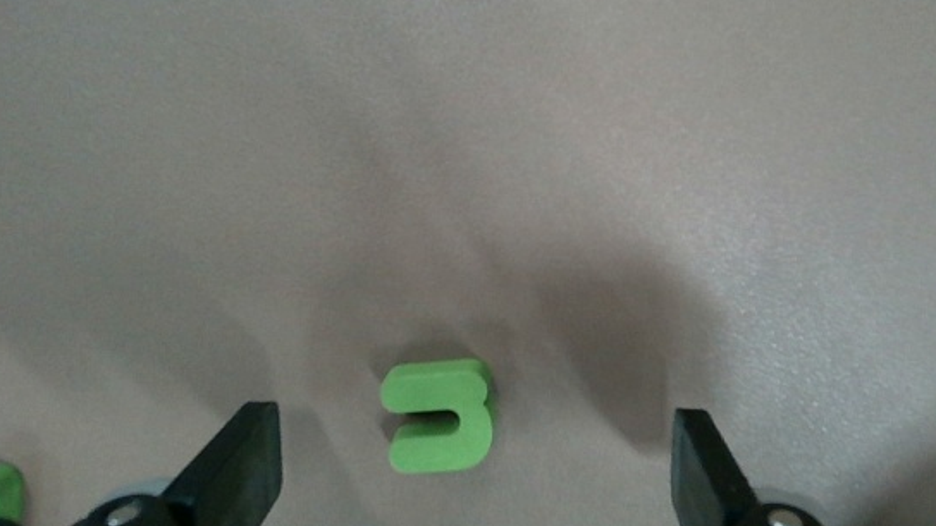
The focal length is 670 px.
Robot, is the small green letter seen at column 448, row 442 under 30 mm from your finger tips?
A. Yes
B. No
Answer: A
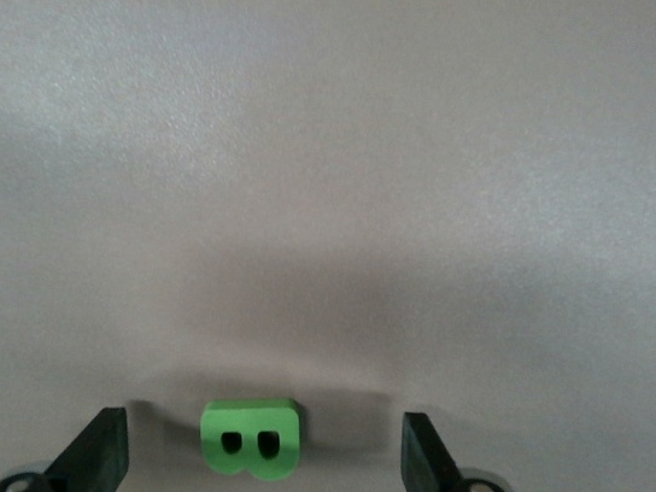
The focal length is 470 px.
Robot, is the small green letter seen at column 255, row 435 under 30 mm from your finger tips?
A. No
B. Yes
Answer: B
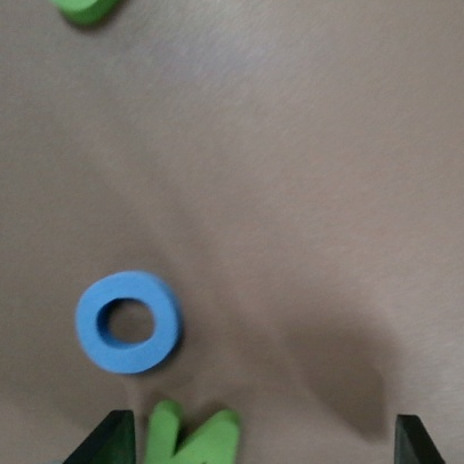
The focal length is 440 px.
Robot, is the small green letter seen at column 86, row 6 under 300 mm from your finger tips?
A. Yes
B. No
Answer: A
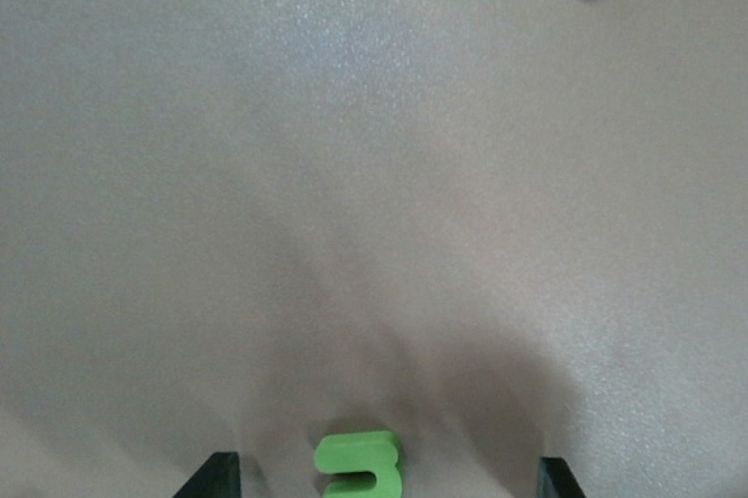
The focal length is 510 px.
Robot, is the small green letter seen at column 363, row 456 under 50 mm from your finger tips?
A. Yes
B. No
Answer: A
